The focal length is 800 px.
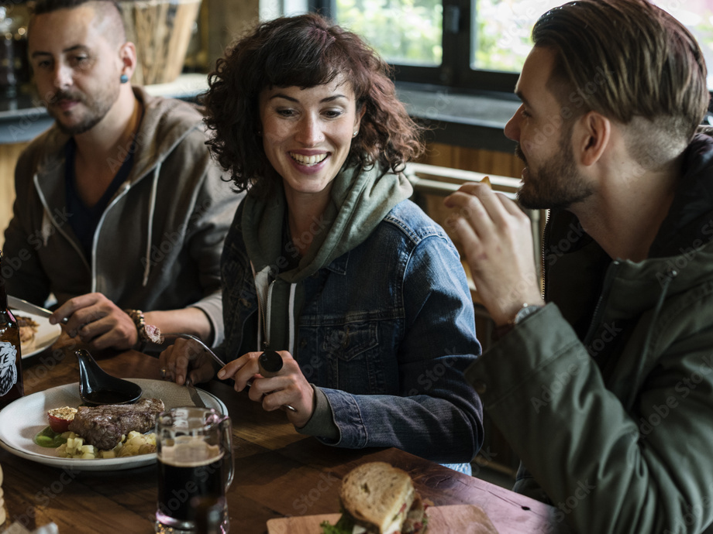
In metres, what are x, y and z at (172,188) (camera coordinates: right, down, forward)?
(-0.50, -0.21, 2.19)

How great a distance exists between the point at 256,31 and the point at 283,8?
6.70ft

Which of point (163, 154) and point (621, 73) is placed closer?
point (621, 73)

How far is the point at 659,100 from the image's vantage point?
109cm

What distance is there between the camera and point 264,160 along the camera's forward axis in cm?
172

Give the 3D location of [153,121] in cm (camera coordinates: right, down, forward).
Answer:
(-57, -41, 224)

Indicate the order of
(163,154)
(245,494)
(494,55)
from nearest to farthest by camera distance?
(245,494) → (163,154) → (494,55)

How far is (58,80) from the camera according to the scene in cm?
226

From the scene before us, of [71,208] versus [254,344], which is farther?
[71,208]

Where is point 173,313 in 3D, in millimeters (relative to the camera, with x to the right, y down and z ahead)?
(-443, 114, 1947)

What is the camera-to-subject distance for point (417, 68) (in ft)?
11.0

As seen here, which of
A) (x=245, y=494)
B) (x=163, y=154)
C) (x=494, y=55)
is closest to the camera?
(x=245, y=494)

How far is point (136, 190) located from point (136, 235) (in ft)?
0.41

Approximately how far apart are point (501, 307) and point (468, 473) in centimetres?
58

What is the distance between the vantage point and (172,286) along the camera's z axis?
2.20 metres

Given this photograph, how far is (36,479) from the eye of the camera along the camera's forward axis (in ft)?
3.65

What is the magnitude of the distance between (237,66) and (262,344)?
1.86 feet

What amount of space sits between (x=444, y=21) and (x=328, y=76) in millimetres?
1798

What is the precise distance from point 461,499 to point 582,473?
17 cm

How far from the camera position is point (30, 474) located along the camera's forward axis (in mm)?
1129

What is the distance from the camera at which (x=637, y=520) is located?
3.07 ft

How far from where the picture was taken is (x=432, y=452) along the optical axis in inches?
51.6

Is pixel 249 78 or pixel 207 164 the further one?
pixel 207 164
